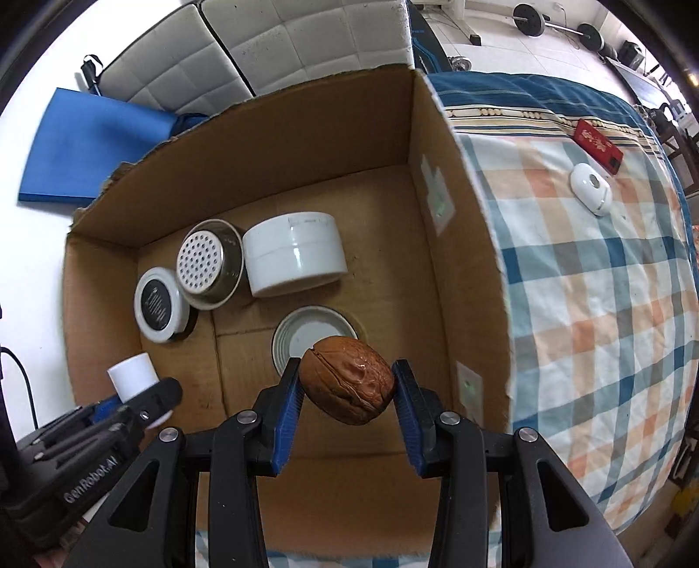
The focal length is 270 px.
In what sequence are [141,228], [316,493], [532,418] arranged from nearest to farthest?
[316,493]
[532,418]
[141,228]

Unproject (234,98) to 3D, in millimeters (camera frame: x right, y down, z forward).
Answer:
(-306, -547, 544)

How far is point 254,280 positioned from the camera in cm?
15.9

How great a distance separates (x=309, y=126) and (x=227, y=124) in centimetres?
5.3

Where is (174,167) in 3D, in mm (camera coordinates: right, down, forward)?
(-124, -94, 149)

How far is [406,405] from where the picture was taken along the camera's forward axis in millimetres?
89

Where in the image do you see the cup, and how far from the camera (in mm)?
(133, 376), 118 mm

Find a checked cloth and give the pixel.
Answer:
(590, 284)

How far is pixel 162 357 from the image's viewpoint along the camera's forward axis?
241 millimetres

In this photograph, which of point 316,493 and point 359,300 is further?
point 359,300

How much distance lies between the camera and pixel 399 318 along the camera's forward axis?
0.202 meters

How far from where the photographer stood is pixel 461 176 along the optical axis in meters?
0.103

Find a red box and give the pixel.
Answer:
(597, 147)

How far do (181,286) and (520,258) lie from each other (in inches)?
10.93

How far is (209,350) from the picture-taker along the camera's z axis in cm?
23.0

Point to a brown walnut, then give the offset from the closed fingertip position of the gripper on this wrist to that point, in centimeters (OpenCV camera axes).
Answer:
(347, 386), offset (0.0, -0.3, -3.3)

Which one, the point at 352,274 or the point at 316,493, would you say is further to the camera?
the point at 352,274

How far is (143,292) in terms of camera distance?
21.4 centimetres

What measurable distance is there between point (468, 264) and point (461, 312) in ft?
0.113

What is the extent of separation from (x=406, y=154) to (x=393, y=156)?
0.011 meters

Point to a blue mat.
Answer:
[92,153]

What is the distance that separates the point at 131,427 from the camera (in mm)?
85
